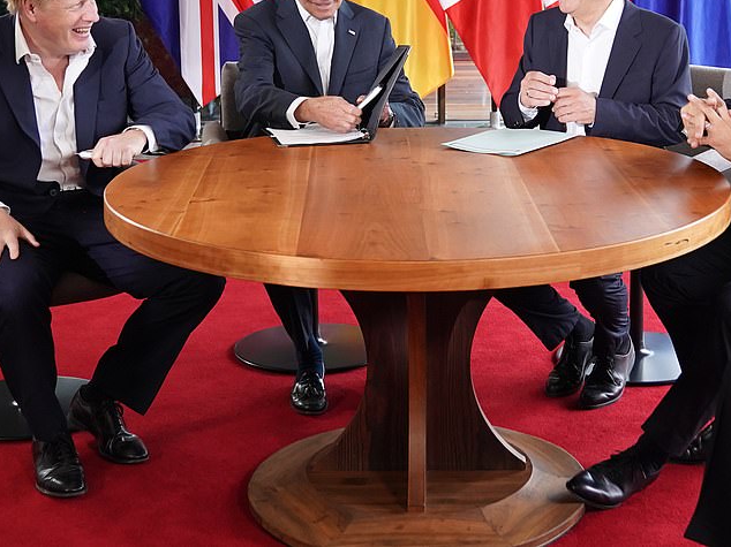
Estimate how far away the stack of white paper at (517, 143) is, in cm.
285.2
